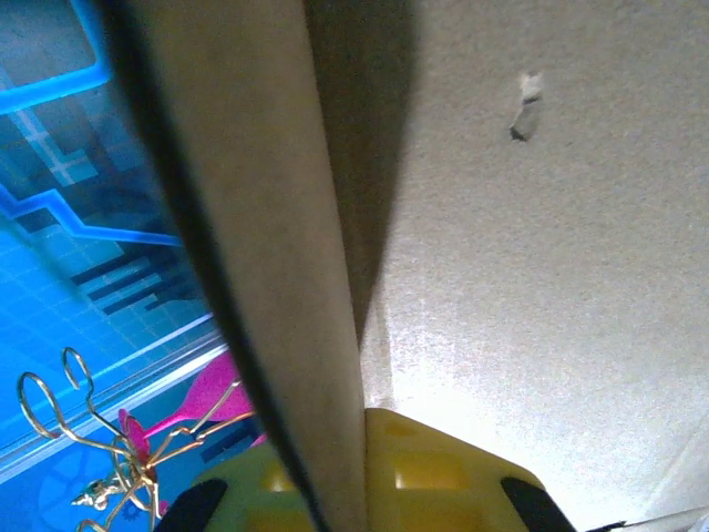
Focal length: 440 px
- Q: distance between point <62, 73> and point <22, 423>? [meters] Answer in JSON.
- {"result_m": 0.597}
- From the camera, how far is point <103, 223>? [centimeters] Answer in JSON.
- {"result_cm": 47.6}
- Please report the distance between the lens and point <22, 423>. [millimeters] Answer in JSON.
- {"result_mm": 676}
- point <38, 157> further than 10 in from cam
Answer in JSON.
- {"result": true}
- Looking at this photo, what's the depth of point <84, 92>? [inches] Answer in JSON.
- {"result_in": 14.2}
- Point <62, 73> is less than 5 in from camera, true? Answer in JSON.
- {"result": false}
